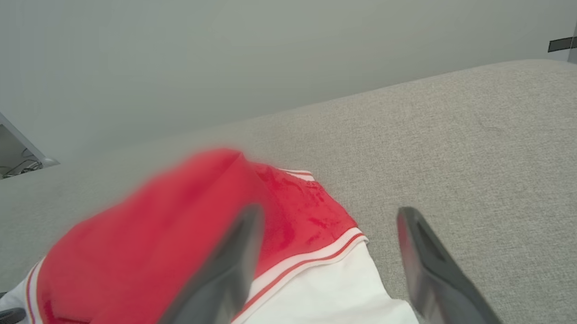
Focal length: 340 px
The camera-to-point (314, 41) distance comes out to 58.9 centimetres.
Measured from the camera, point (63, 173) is 51.0 centimetres away.
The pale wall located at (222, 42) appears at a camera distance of 61.7 centimetres.
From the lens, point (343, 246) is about 24.1 centimetres away.
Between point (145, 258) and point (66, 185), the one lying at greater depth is point (66, 185).
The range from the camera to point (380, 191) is 28.7 centimetres.
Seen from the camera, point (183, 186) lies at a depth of 27.2 centimetres.
